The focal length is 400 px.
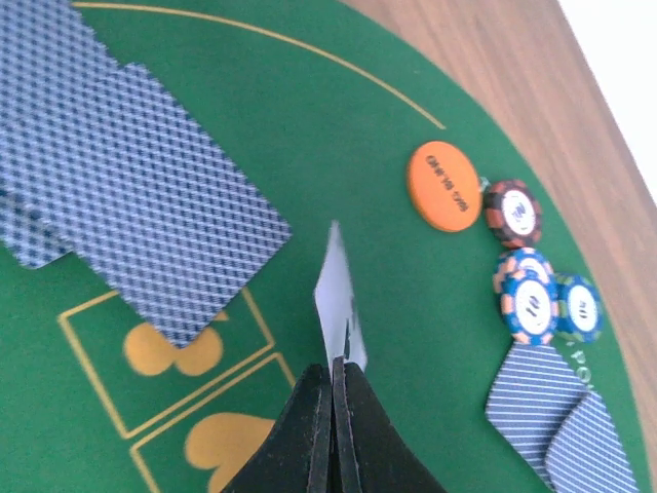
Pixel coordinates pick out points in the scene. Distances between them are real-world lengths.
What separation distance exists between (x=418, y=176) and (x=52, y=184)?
152 mm

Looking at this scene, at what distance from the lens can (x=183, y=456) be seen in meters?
0.127

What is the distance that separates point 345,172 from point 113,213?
0.097 metres

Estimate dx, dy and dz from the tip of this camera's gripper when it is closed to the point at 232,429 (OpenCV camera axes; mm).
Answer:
(-34, 29, 40)

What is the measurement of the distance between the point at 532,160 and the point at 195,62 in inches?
8.38

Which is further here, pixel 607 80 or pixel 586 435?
pixel 607 80

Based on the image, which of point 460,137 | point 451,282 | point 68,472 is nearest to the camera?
point 68,472

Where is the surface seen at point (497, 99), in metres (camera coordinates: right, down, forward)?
(0.108, -0.096, 0.257)

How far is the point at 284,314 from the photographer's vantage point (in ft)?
0.506

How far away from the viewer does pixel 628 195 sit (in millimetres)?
319

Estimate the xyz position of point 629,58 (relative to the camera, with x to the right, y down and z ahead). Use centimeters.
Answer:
(24.3, -15.4, 32.3)

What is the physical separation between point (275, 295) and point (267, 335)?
1.5 cm

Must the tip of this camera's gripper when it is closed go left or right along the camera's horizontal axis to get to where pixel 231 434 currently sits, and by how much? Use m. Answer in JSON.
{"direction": "left", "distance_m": 0.034}

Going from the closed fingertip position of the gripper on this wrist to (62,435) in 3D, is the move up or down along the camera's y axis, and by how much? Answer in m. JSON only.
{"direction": "down", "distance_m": 0.021}

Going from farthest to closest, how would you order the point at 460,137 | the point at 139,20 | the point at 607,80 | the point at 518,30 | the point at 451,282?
the point at 607,80 → the point at 518,30 → the point at 460,137 → the point at 451,282 → the point at 139,20

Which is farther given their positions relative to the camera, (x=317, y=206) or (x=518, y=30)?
(x=518, y=30)

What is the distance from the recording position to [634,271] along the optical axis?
0.978 ft

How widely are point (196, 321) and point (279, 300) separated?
0.032 metres

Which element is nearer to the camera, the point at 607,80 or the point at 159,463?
the point at 159,463

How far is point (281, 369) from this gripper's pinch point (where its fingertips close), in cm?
5.8

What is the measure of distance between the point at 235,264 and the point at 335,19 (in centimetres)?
13.7

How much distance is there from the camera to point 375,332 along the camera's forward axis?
17.2 cm

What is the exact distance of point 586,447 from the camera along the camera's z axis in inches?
8.58

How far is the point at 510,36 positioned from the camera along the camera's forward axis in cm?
28.2

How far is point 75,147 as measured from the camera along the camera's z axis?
127 mm

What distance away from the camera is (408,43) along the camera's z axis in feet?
0.732

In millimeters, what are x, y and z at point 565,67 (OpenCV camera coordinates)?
(185, -142, 312)
